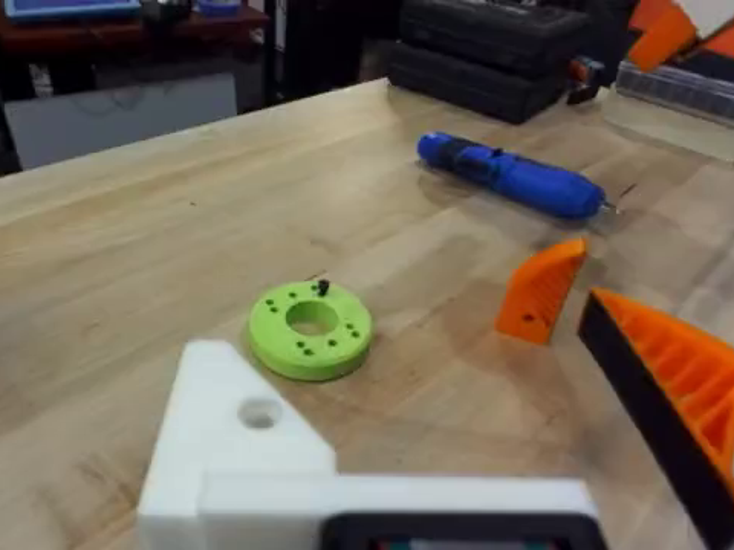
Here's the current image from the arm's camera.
Operator: Give me the range from the camera to the surface at (x=545, y=110). Reply in plain English.
Robot: The surface at (x=545, y=110) sits 857mm from the camera.
Operator: Give me the range from the camera to the surface at (x=594, y=49). Reply in plain English.
Robot: The surface at (x=594, y=49) sits 919mm from the camera.
Operator: Give me the range from the camera to the surface at (x=204, y=161). Reply in plain English.
Robot: The surface at (x=204, y=161) sits 615mm from the camera.
Operator: Give me the range from the camera to the surface at (x=75, y=202). Reply in plain English.
Robot: The surface at (x=75, y=202) sits 522mm from the camera.
Operator: Give me the range from the camera to the surface at (x=106, y=295). Reply in plain English.
Robot: The surface at (x=106, y=295) sits 422mm from the camera.
Operator: Give me the range from the camera to the surface at (x=190, y=34). Reply in plain English.
Robot: The surface at (x=190, y=34) sits 1465mm from the camera.
